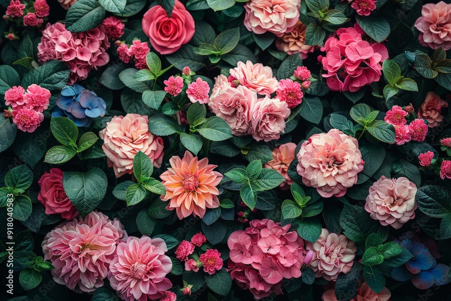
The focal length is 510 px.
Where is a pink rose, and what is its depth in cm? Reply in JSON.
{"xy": [129, 142], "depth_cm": 74.3}
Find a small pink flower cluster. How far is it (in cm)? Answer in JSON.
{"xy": [75, 49], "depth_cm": 75.6}
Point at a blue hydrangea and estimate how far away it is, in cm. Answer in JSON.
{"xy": [79, 105], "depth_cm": 75.6}
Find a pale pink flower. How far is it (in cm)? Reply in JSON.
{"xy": [329, 163], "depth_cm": 72.5}
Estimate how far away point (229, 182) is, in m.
0.75
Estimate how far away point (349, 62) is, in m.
0.75
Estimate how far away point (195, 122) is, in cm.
75.6
